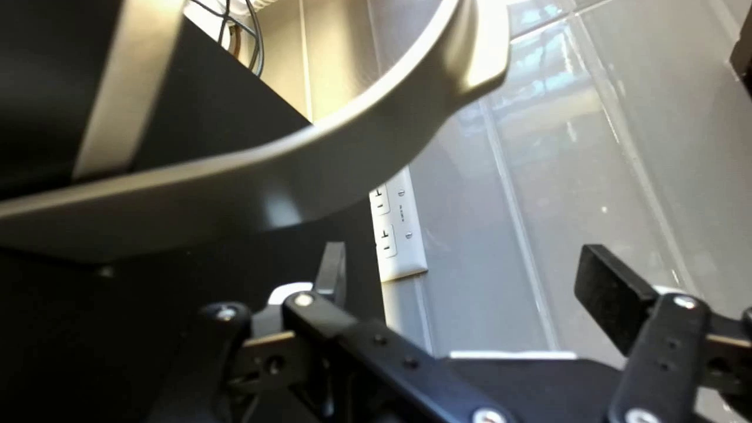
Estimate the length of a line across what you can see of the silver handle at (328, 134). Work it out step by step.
Real size ~ 13.0 cm
Endpoints: (59, 257), (510, 51)
Apparent size = sqrt((510 - 59)**2 + (257 - 51)**2) = 496 px
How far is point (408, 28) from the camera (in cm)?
52.2
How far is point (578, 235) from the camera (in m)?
0.36
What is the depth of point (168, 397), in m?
0.08
